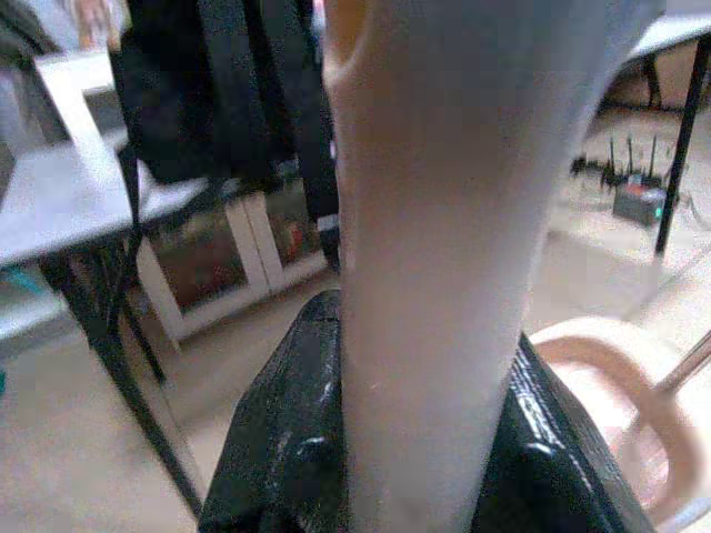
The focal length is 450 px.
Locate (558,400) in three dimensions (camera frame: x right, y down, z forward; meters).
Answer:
(0.027, 0.018, 0.061)

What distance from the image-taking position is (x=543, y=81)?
0.045 metres

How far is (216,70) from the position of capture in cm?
44.3

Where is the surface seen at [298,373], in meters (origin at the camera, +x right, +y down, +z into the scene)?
(-0.009, 0.015, 0.065)

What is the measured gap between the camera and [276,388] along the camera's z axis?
0.064 meters

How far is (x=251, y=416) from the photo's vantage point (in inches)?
2.45

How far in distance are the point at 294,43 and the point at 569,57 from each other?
1.594ft

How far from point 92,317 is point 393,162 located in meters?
0.658

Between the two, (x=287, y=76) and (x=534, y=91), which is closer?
(x=534, y=91)

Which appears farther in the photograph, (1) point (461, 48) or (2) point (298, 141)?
(2) point (298, 141)

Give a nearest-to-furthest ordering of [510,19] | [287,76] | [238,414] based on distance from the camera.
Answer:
1. [510,19]
2. [238,414]
3. [287,76]

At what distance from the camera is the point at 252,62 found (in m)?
0.459

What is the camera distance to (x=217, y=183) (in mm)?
554

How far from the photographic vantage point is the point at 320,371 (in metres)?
0.064

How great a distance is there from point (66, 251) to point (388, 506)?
1.788 ft

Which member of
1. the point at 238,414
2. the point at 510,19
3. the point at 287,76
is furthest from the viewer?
the point at 287,76

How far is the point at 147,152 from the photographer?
0.548 m

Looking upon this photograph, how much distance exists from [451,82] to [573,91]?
13 mm

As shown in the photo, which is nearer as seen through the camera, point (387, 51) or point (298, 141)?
point (387, 51)

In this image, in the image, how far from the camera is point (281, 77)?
1.558 feet

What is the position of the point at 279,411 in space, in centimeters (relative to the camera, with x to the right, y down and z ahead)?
(-1.1, 1.9, 6.0)

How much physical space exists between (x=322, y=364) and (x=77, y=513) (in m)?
1.122

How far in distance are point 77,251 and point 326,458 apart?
0.543 m
